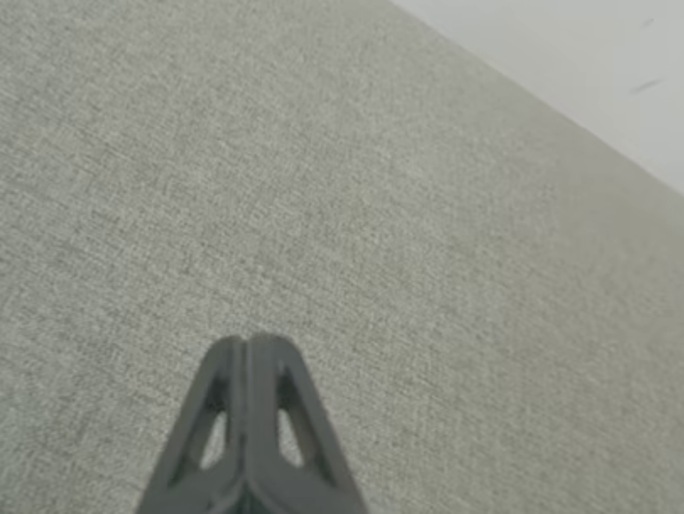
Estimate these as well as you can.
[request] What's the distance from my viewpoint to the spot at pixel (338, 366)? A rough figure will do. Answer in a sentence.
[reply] I'd say 213 mm.
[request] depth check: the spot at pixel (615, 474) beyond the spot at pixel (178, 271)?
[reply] Yes.
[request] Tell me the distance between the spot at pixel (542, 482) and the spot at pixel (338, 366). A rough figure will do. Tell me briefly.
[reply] 67 mm or so.
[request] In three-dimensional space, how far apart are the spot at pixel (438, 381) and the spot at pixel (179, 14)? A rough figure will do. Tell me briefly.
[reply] approx 153 mm
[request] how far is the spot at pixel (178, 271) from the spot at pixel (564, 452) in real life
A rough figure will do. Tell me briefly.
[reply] Around 124 mm.
